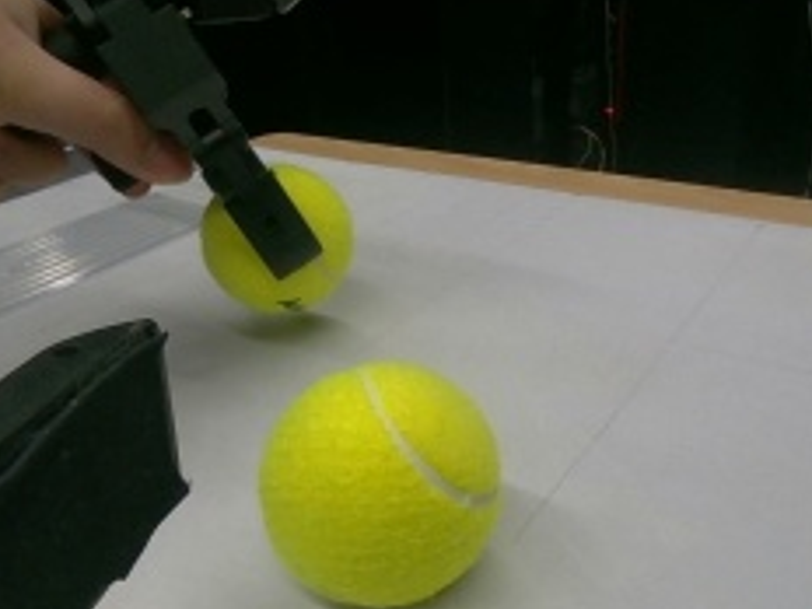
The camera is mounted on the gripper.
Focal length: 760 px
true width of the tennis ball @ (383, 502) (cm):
6
